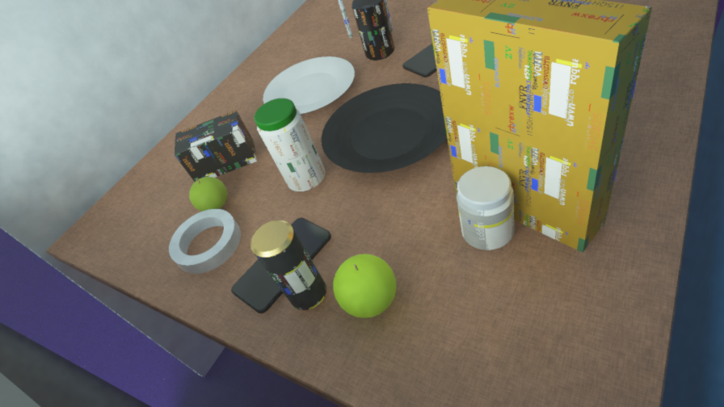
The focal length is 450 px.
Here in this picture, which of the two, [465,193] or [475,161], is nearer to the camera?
[465,193]

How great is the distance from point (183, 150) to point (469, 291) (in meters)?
0.543

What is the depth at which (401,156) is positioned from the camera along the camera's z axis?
2.448 ft

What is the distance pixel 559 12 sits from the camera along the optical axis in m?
0.398

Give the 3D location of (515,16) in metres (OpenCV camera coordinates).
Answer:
(0.140, -0.171, 0.412)

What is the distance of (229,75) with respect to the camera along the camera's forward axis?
3.619ft

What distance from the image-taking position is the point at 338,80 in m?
0.950

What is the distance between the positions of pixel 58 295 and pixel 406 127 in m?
1.547

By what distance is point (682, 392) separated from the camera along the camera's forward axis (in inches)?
22.90

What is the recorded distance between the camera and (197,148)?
2.604ft

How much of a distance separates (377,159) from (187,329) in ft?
2.530

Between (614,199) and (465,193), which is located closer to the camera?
(465,193)

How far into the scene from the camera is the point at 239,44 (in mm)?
1142

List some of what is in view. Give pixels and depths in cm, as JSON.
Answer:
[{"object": "box", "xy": [540, 101], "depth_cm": 44.3}, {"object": "jar", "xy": [486, 207], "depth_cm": 52.8}, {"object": "plate", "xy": [385, 128], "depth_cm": 80.6}, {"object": "can", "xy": [288, 264], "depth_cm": 52.5}]

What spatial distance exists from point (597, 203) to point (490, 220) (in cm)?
11.7

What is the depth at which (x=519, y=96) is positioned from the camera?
0.459m

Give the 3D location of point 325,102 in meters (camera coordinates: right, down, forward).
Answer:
(-0.073, -0.201, 0.895)

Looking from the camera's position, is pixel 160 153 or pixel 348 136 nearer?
pixel 348 136
